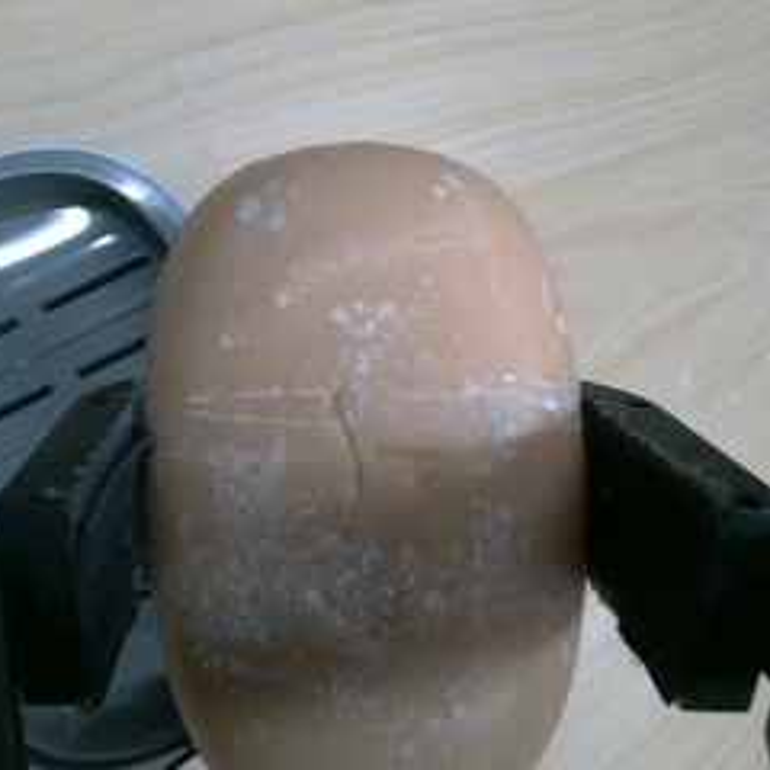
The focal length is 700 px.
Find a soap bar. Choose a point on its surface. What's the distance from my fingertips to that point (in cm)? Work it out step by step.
Where the fingertips would meet: at (358, 431), depth ≈ 11.4 cm
Soap bar: at (367, 495), depth ≈ 7.9 cm
Ahead = object depth - fingertip depth = 7.9 - 11.4 = -3.5 cm
Right of the fingertips ≈ -0.2 cm
Down from the fingertips ≈ 0.5 cm
Straight-line distance = √(ahead² + right² + down²) = √((-3.5)² + (-0.2)² + 0.5²) = 3.5 cm
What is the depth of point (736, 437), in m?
0.27
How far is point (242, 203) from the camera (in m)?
0.09
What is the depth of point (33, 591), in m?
0.07
